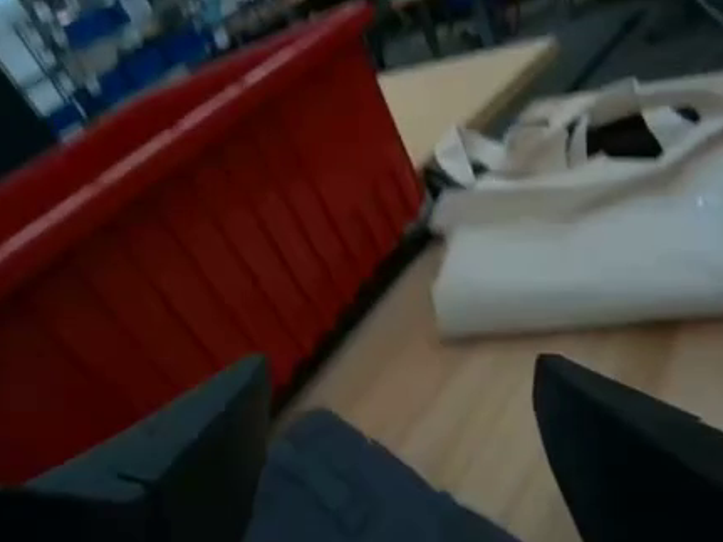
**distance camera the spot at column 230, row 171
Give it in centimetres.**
39.2cm

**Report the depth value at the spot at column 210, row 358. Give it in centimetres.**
38.5cm

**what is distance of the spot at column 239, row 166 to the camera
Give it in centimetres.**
39.8cm

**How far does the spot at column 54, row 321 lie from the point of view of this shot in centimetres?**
30.3cm

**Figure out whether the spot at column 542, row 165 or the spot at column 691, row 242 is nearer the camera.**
the spot at column 691, row 242

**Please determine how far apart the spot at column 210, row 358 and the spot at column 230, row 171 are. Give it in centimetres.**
13.4cm

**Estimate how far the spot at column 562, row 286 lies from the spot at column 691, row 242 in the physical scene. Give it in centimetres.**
9.3cm

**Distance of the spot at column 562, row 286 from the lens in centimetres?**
39.7cm

